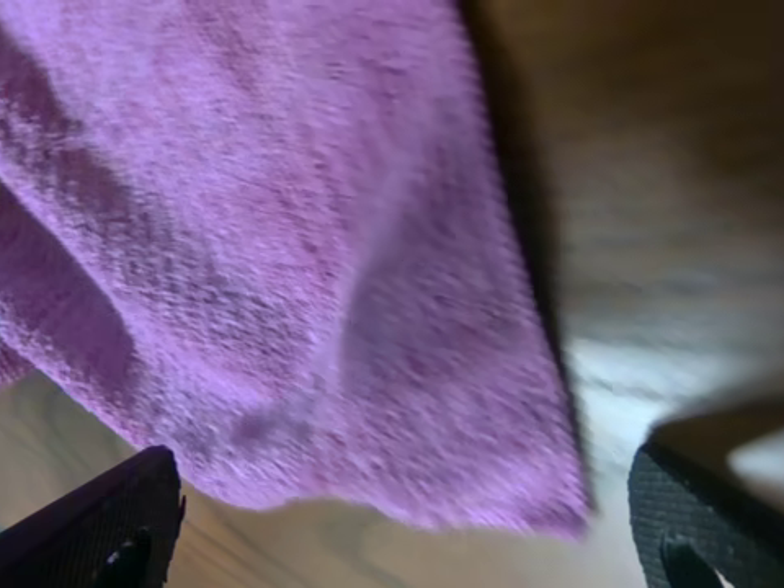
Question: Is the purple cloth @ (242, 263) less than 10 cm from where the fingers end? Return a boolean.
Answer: True

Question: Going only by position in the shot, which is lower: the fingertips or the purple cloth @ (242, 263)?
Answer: The fingertips

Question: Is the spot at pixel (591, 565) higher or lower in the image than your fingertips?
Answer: Lower

